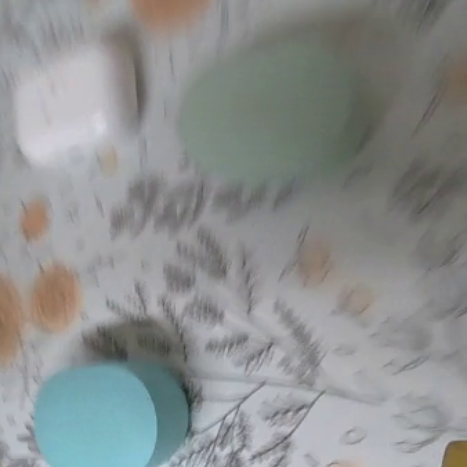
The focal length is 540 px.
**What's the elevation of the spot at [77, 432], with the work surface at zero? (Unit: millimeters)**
25 mm

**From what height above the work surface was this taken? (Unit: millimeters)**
167 mm

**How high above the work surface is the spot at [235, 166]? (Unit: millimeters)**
19 mm

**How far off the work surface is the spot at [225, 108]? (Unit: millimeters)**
21 mm

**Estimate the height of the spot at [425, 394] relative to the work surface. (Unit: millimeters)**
0 mm

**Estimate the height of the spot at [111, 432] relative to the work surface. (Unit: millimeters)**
25 mm

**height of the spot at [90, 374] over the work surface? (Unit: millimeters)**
25 mm

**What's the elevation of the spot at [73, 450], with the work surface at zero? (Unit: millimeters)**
25 mm

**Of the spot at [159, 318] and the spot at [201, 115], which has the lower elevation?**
The spot at [159, 318]

